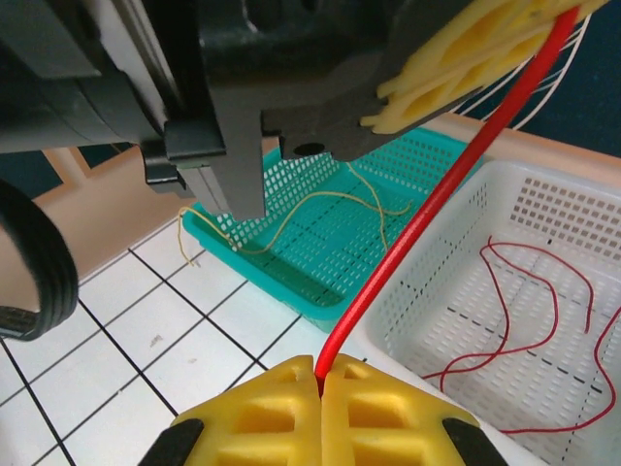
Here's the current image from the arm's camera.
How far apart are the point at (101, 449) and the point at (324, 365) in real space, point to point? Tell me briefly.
About 43.7 cm, straight-line.

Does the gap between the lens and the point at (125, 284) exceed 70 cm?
no

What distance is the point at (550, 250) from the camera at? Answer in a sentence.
It's roughly 51.2 cm from the lens.

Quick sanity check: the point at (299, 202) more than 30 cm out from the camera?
yes

